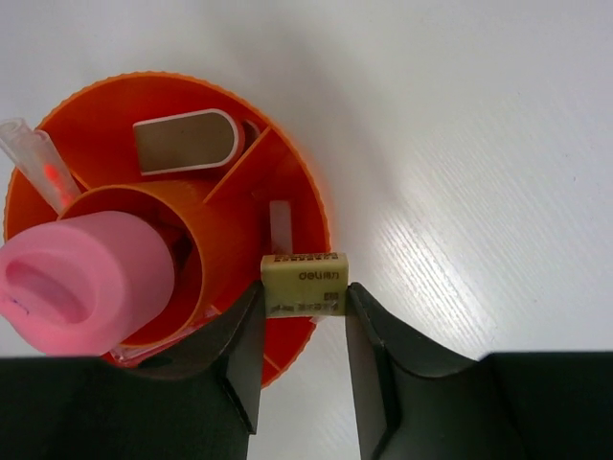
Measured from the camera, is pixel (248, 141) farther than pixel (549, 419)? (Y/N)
Y
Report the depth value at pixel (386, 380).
Judging by eye, pixel (386, 380) is 2.9 inches from the camera.
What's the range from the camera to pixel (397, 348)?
Looking through the camera, pixel (397, 348) is about 3.2 inches away.
